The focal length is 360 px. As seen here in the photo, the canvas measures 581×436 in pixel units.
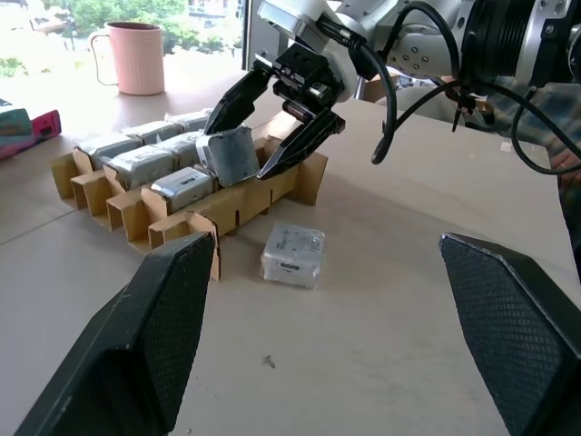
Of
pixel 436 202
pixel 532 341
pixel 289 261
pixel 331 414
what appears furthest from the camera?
pixel 436 202

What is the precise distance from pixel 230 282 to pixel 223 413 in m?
0.091

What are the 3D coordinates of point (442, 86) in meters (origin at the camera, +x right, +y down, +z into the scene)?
(0.121, -0.106, 0.281)

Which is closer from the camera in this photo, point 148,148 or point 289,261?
point 289,261

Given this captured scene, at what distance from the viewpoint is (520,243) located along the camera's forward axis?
330 millimetres

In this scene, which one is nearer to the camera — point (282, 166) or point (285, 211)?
point (282, 166)

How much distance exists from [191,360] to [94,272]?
19.3 cm

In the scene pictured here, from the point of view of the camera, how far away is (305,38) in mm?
239

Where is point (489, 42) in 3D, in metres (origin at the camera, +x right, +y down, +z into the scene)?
(0.139, -0.124, 0.245)

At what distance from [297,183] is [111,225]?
0.540 feet

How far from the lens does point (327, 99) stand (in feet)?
0.879

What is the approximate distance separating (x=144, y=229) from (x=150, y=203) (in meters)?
0.024

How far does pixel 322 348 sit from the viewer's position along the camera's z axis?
209mm

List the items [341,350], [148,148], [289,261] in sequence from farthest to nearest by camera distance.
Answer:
[148,148] → [289,261] → [341,350]

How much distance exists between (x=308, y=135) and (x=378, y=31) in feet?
0.332

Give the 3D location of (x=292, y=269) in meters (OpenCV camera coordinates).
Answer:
(0.002, 0.033, 0.246)

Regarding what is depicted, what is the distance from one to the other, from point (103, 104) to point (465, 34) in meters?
0.467

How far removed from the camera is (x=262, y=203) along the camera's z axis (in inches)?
11.94

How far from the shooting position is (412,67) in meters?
0.288

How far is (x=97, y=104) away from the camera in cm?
49.8

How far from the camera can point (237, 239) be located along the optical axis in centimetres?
28.9

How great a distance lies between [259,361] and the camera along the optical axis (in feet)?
0.647

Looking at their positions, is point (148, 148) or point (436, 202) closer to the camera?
point (148, 148)
